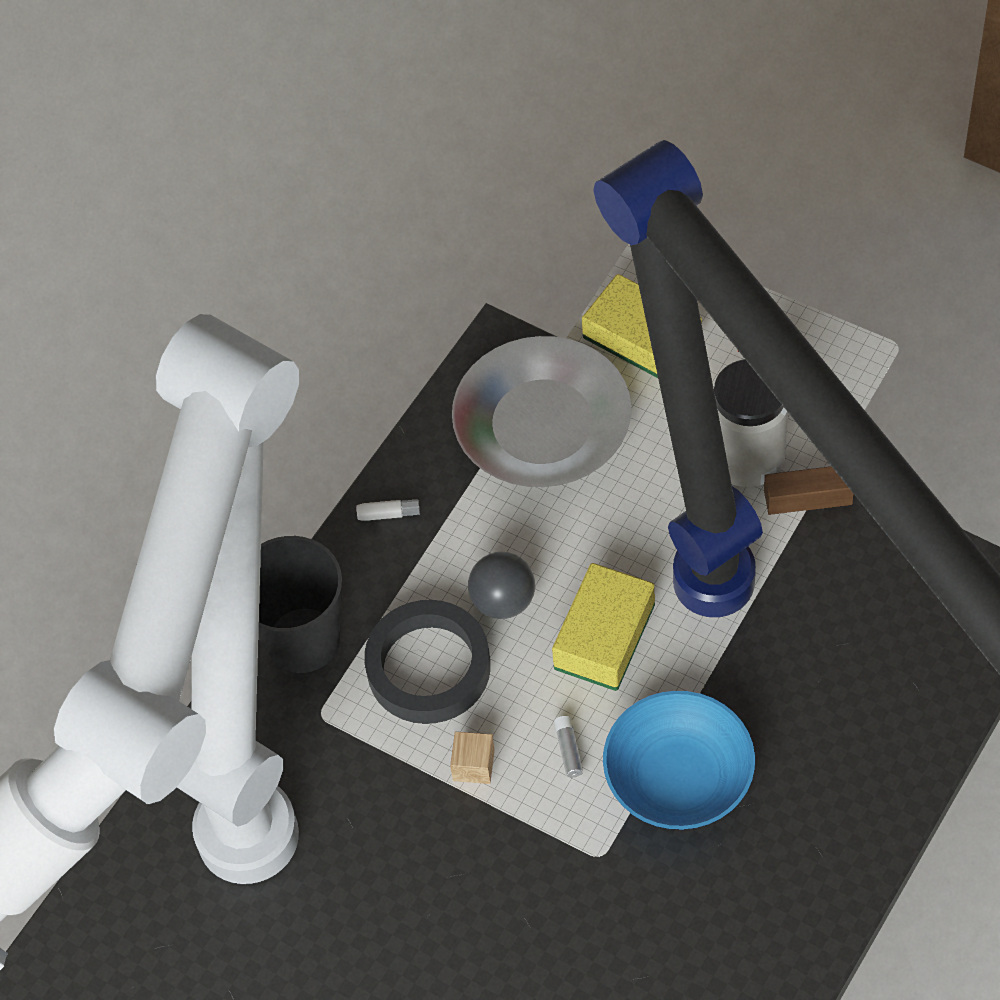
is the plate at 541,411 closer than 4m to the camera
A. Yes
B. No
A. Yes

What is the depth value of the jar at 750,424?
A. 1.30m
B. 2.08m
B. 2.08m

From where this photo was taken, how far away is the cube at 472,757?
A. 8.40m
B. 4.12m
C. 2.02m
C. 2.02m

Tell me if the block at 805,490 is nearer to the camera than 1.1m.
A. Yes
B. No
B. No

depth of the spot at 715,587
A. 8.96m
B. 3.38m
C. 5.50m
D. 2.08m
D. 2.08m

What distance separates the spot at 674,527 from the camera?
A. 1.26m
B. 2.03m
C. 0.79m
B. 2.03m

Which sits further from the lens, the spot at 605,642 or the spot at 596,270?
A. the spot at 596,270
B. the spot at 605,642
A. the spot at 596,270

